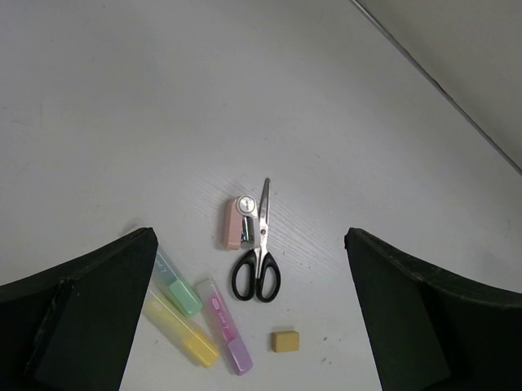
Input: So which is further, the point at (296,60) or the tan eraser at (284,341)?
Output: The point at (296,60) sits farther back.
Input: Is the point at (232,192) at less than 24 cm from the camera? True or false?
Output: False
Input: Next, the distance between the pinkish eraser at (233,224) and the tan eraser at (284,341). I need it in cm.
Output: My estimate is 16.0 cm.
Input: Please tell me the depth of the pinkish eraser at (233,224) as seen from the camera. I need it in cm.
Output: About 37.2 cm from the camera.
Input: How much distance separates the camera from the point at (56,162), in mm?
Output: It's about 324 mm away.
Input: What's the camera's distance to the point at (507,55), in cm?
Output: It's 50.4 cm away.
